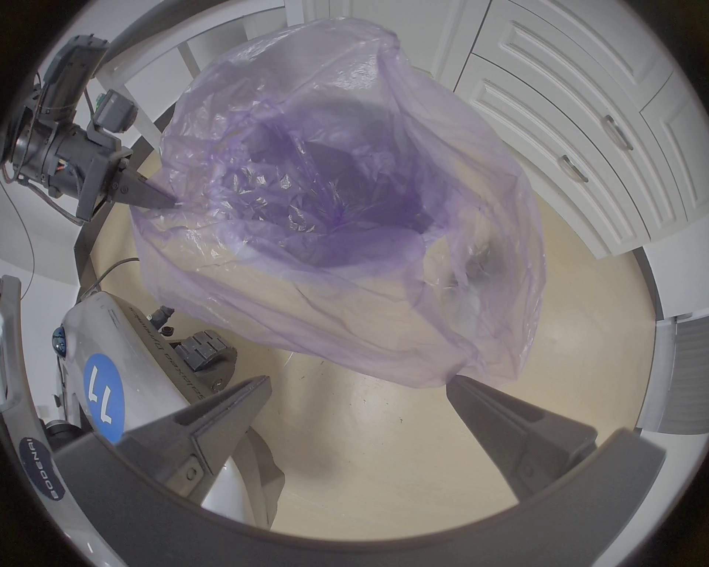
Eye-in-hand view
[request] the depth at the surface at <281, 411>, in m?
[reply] 0.317 m
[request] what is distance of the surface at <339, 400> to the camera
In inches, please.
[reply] 12.8 in
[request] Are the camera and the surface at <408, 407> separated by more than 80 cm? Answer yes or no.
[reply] no
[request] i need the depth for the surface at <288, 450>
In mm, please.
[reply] 302 mm
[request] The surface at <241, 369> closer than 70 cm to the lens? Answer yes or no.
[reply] yes
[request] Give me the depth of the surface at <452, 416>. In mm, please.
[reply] 323 mm
